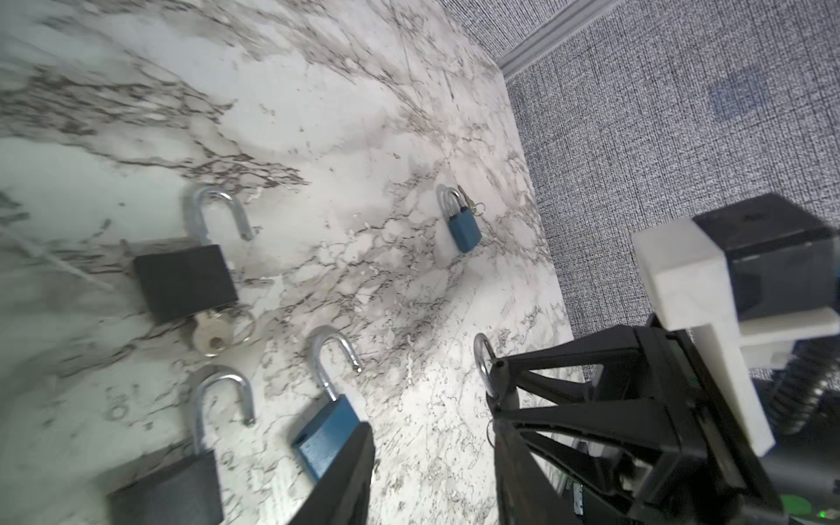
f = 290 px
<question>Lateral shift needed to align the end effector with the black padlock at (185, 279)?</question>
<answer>Left: 4.3 inches</answer>
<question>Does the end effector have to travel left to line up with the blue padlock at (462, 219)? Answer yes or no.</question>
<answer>No</answer>
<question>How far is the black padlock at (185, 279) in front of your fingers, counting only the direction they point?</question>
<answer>Approx. 2.2 inches</answer>
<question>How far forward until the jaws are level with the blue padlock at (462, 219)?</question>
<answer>Approx. 10.3 inches</answer>
